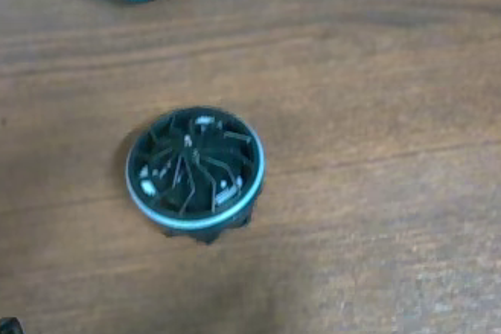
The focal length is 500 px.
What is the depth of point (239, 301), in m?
0.184
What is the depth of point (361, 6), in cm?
25.9
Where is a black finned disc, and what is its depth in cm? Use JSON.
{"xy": [197, 153], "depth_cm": 18.9}
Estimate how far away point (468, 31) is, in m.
0.249
